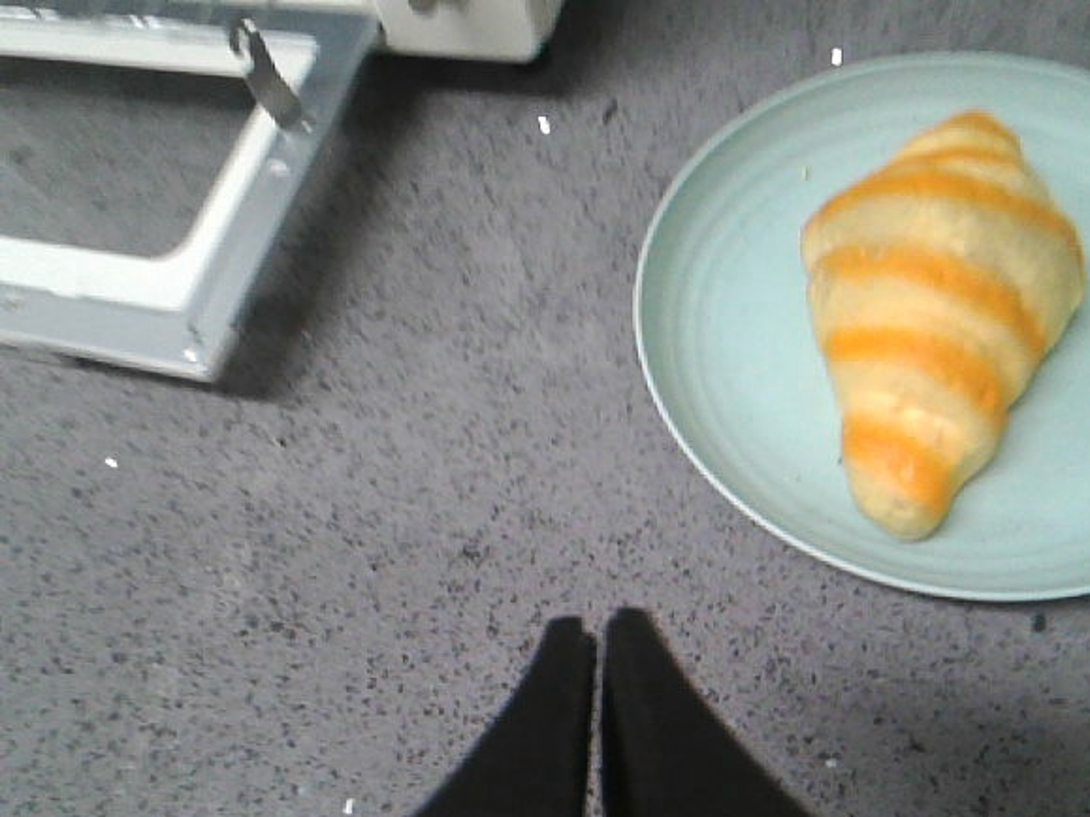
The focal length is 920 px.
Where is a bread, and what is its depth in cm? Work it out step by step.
Pixel: (942, 302)
Endpoints: (821, 352), (1085, 293)
Size in the image = √((1085 − 821)² + (352 − 293)²) = 271 px
True size ≈ 7.8 cm
Distance from the camera = focal length × true size / size in the image = 920 × 7.8 / 271 = 26.5 cm
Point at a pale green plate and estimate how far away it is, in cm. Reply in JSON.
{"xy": [735, 360], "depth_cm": 30.7}
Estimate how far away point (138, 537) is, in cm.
31.0
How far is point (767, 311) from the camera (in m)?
0.315
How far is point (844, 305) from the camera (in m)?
0.277
